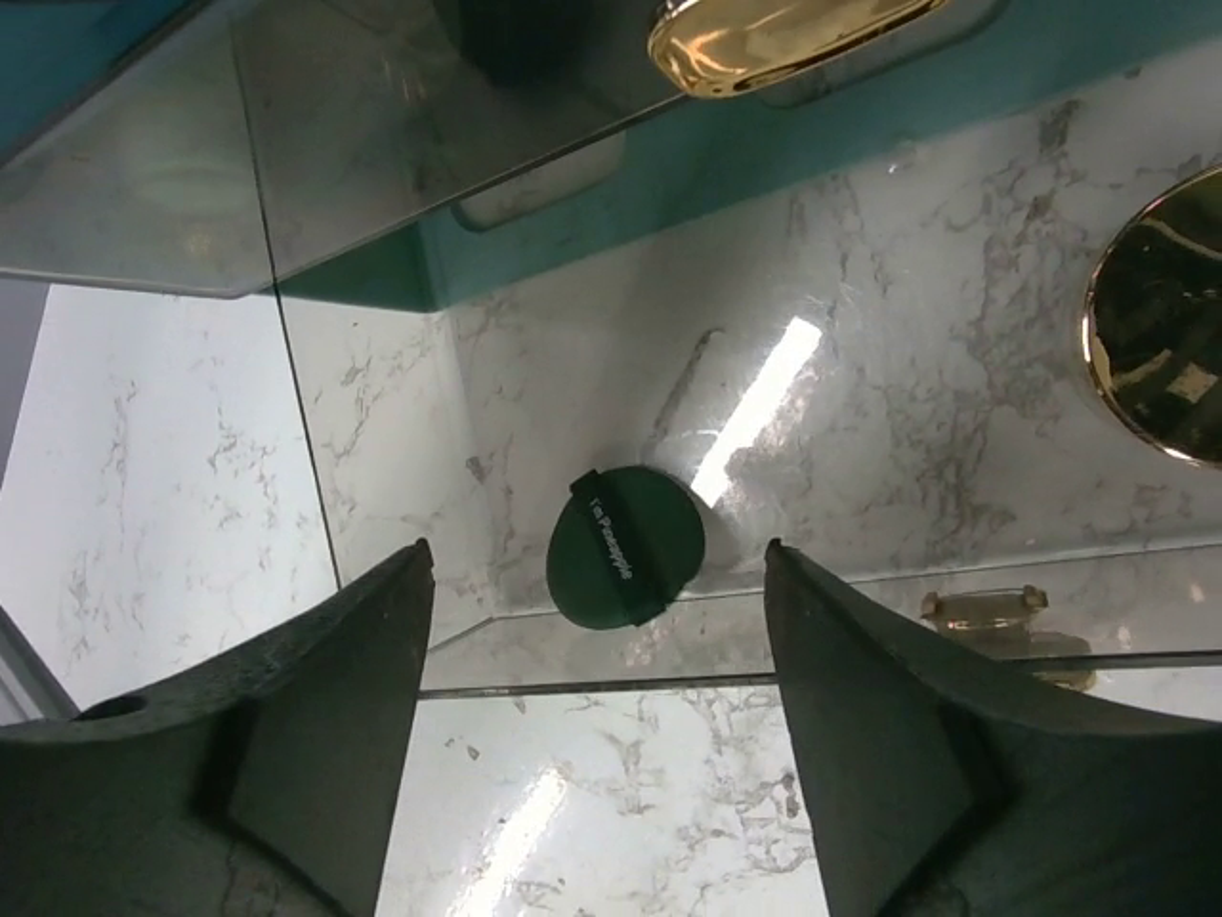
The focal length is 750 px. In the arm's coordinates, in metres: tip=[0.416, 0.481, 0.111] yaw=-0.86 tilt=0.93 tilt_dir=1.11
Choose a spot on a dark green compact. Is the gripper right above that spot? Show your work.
Dark green compact: at (625, 547)
Going straight down, the gripper lands at: (737, 519)
Error right in the image ≈ -0.026 m
Error up in the image ≈ -0.006 m
Image right, in the arm's axes = (cos(yaw), sin(yaw)) = (cos(-0.86), sin(-0.86)) = (0.652, -0.758)
Image up, in the arm's axes = (-sin(yaw), cos(yaw)) = (0.758, 0.652)
Move = error right * image right + error up * image up = -0.026 * (0.652, -0.758) + (-0.006) * (0.758, 0.652) = (-0.021, 0.016) m
New position = tip + move = (0.416, 0.481) + (-0.021, 0.016) = (0.395, 0.497) m
Distance to move = sqrt((-0.021)^2 + 0.016^2) = 0.026 m
Lined up (within 0.02 m)? 0.026 >= 0.02, so no
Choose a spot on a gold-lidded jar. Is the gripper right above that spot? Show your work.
Gold-lidded jar: at (1165, 316)
Going straight down, the gripper lands at: (737, 519)
Error right in the image ≈ 0.099 m
Error up in the image ≈ 0.047 m
Image right, in the arm's axes = (cos(yaw), sin(yaw)) = (cos(-0.86), sin(-0.86)) = (0.652, -0.758)
Image up, in the arm's axes = (-sin(yaw), cos(yaw)) = (0.758, 0.652)
Move = error right * image right + error up * image up = 0.099 * (0.652, -0.758) + 0.047 * (0.758, 0.652) = (0.100, -0.044) m
New position = tip + move = (0.416, 0.481) + (0.100, -0.044) = (0.516, 0.437) m
Distance to move = sqrt(0.100^2 + (-0.044)^2) = 0.109 m
Lined up (within 0.02 m)? 0.109 >= 0.02, so no
